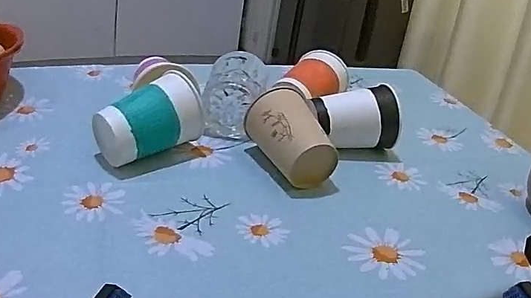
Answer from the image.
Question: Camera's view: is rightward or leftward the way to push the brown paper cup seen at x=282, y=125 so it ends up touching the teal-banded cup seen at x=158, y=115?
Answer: leftward

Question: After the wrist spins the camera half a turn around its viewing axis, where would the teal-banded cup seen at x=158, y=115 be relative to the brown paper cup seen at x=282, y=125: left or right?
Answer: right

